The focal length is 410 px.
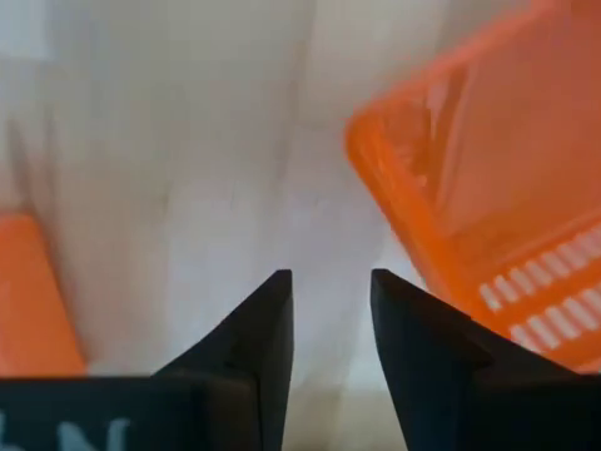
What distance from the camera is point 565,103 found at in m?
0.154

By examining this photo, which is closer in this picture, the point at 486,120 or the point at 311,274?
the point at 486,120

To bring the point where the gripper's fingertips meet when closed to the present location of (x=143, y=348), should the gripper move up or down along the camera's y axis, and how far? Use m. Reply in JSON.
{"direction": "down", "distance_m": 0.041}

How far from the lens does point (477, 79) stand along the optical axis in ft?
0.493

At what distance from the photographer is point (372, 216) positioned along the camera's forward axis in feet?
0.553

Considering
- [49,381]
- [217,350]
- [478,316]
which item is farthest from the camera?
[478,316]

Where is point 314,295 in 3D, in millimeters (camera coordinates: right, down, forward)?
(6, 31, 181)

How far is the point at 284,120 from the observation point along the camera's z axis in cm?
15.4

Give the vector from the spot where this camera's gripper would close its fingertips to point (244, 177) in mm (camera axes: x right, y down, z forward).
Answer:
(-30, -38, 52)

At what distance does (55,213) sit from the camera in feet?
0.541

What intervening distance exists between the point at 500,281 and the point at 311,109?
0.109 meters

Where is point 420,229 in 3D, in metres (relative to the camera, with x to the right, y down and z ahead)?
(0.049, 0.002, 0.166)

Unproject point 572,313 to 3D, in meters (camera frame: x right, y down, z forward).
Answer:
(0.116, 0.038, 0.173)

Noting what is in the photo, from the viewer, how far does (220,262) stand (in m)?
0.174

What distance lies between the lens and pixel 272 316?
77 millimetres

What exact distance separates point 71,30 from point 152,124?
0.042m

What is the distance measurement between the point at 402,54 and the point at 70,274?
166 mm

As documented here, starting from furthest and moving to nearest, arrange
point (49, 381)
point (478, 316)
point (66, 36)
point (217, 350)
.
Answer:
point (478, 316) → point (66, 36) → point (217, 350) → point (49, 381)

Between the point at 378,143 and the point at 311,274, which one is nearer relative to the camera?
the point at 378,143

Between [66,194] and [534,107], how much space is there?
0.189 meters

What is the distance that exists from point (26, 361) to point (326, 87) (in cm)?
15.0

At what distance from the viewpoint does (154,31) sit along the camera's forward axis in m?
0.142

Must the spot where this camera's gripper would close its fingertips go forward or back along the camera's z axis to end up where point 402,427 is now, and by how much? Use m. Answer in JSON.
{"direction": "back", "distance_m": 0.026}

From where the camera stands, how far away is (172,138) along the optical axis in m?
0.155

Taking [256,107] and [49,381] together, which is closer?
[49,381]

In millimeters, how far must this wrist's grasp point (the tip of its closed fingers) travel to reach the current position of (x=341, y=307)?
77
